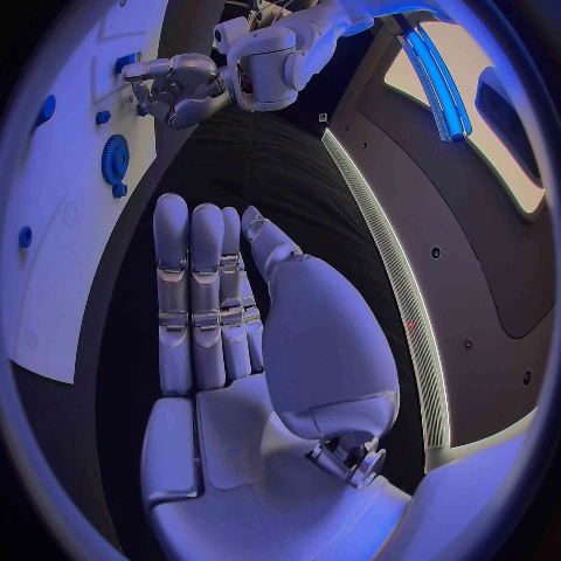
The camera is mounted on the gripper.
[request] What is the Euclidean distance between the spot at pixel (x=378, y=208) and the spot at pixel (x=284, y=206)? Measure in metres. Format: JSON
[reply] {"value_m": 1.09}
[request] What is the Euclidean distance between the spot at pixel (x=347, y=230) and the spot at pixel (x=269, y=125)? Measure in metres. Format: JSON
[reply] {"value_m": 1.54}
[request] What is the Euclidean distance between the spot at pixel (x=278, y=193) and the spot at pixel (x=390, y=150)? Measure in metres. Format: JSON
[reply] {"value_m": 1.39}
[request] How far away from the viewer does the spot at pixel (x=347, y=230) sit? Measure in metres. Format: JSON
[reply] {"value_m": 1.24}
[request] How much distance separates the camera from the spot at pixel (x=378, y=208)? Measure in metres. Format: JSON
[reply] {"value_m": 1.38}
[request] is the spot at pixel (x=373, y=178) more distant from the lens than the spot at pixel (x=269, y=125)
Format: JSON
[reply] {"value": false}
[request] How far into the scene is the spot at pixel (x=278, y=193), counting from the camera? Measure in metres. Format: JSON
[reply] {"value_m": 1.07}
